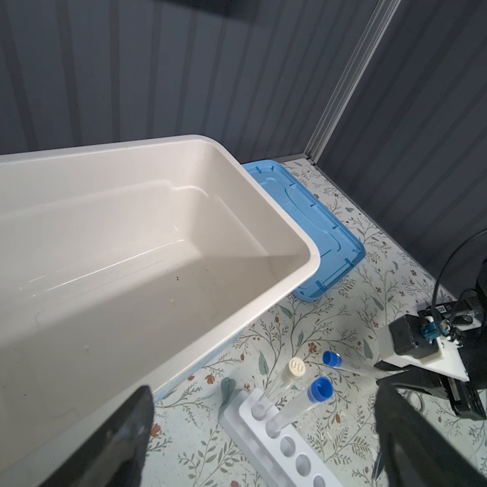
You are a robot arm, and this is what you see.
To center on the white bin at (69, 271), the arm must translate left.
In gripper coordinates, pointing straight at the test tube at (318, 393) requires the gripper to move down.
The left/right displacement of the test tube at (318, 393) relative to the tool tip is 1.8 in to the right.
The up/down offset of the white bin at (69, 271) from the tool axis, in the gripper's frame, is 3.9 in down.
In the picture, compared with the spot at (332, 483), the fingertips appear higher.
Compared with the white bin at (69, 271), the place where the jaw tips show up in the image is lower.
